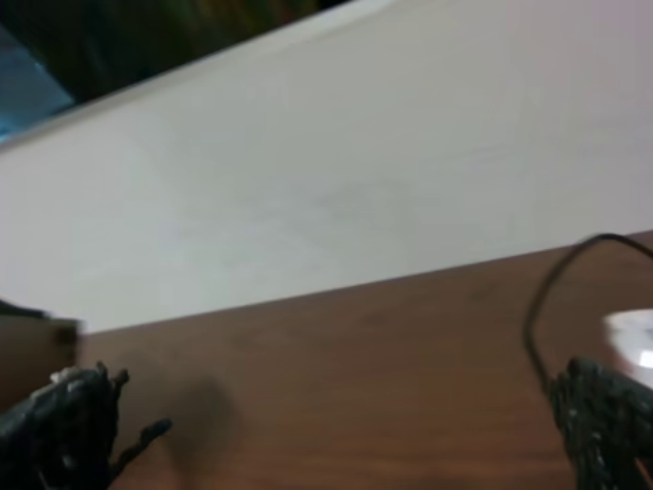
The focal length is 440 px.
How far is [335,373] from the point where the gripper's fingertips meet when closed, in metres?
0.402

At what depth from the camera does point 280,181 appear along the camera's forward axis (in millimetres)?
628

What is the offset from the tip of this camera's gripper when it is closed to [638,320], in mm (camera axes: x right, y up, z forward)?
(238, -23, 238)

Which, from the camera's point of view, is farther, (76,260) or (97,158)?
(76,260)

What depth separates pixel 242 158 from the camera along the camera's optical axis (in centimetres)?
62.6

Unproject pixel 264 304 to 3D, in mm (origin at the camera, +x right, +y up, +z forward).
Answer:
(-98, -94, 704)

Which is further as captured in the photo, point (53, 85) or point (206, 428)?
point (53, 85)

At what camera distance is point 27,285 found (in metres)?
0.815

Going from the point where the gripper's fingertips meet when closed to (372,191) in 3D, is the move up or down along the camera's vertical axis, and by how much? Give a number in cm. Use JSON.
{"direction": "up", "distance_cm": 10.8}

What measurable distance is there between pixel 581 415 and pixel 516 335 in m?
0.390

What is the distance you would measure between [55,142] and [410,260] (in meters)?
0.576

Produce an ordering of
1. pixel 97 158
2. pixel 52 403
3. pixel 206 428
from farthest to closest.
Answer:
pixel 97 158, pixel 206 428, pixel 52 403

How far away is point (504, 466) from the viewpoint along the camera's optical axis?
318mm

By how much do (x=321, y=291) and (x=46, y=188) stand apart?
1.588ft

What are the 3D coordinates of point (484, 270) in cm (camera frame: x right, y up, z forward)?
(20.9, -3.3, 58.1)

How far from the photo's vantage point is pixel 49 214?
0.741m

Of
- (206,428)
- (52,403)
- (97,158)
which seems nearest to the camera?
(52,403)

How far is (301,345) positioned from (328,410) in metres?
0.135

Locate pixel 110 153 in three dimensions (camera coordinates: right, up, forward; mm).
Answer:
(-328, 140, 669)

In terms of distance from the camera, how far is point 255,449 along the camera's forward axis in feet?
1.362

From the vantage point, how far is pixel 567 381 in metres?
0.091

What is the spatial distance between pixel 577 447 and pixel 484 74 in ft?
1.720

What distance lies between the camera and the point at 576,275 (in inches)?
19.85

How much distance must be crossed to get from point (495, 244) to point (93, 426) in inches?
23.23

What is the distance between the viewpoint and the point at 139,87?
2.059 ft

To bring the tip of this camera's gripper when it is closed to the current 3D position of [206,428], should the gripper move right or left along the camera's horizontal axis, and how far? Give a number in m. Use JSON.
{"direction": "left", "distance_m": 0.128}

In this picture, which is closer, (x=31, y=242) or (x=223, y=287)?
(x=223, y=287)
